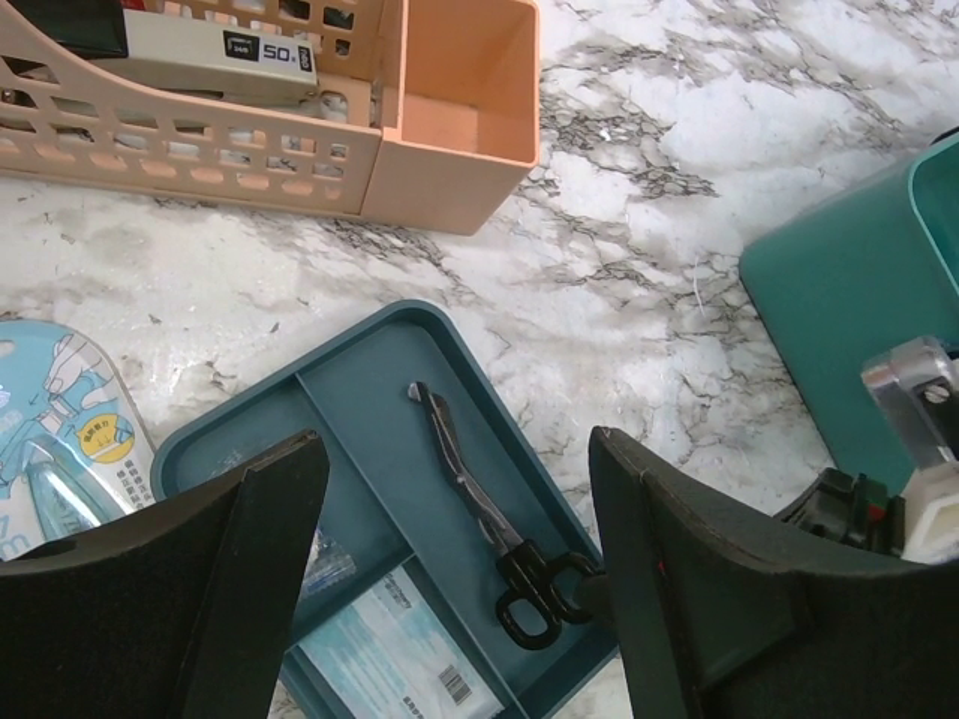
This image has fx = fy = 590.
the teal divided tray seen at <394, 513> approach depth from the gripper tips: 5.6 centimetres.
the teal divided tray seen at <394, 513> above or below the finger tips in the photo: Below.
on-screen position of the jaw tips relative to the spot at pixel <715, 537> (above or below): Above.
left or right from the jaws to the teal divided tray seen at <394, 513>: Left.
